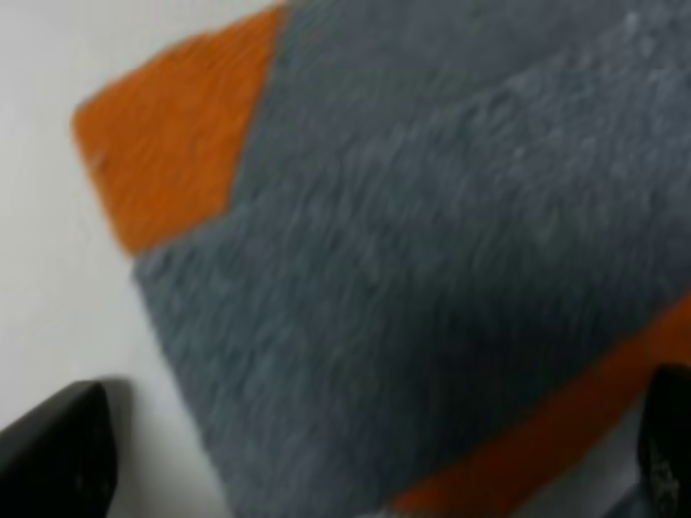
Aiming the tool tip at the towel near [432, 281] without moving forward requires one centimetre to the right and three centimetres up.
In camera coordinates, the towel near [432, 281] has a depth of eleven centimetres.
